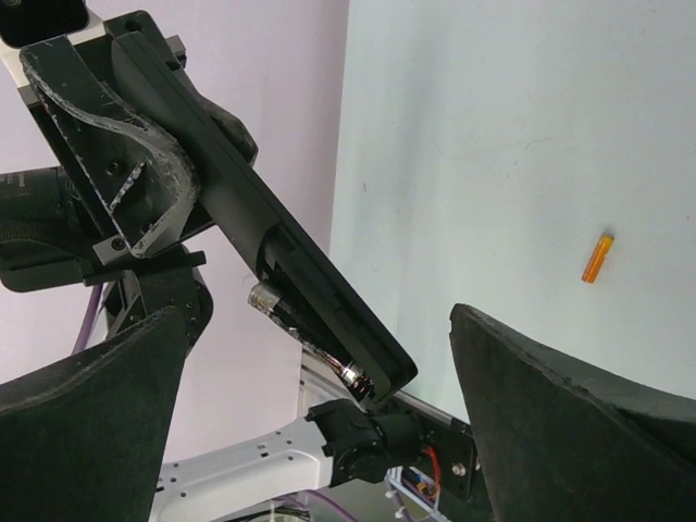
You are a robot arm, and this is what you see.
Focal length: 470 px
Prompt: Estimate the camera's range to the spot at pixel (294, 248). Use cm. Leave out the unit.
Response: 13.2

Prompt: Estimate the camera's range to the spot at pixel (527, 313). Use cm. Leave out the unit.
Response: 47.9

Prompt: Estimate the camera's range to the spot at pixel (499, 347). Use cm. Leave out the unit.
Response: 11.2

Prompt: Estimate the camera's range to the spot at pixel (38, 36). Use cm. Leave out the unit.
Response: 21.4

Prompt: Estimate the camera's range to the spot at pixel (126, 324). Use cm. Leave out the unit.
Response: 31.4

Prompt: Estimate the camera's range to the spot at pixel (20, 174). Use cm. Leave out the unit.
Response: 26.2

Prompt: How much distance separates the camera from the spot at pixel (408, 487) (cm)? Leave out the unit.
Response: 61.3

